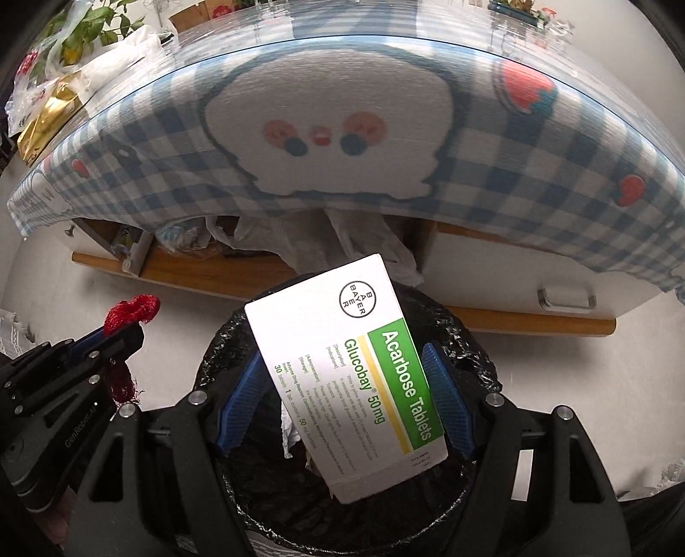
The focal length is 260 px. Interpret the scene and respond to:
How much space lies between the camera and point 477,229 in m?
0.138

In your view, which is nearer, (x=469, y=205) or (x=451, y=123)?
(x=451, y=123)

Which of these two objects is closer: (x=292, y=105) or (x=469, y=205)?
(x=292, y=105)

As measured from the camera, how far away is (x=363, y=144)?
0.094 metres

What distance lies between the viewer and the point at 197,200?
0.144 m

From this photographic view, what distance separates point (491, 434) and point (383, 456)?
57mm

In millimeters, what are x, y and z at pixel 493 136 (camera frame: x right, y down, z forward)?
(53, -52, 76)

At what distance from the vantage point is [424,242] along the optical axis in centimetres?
23.1

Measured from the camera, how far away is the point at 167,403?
0.437m

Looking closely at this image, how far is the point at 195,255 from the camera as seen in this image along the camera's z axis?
37.4cm

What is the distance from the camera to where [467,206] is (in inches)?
4.56

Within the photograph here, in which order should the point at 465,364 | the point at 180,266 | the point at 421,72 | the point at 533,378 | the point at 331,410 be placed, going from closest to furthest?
the point at 421,72 → the point at 331,410 → the point at 465,364 → the point at 180,266 → the point at 533,378

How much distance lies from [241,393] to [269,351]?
2.3 centimetres

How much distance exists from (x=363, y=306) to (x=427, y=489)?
23.6 centimetres

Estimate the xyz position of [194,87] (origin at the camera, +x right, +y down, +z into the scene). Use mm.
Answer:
(-63, -77, 72)

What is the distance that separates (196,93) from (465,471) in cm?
31.6

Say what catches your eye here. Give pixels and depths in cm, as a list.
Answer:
- flat white-and-green cardboard tablet box (343, 369): 10.1 cm

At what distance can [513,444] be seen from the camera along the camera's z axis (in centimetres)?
5.2
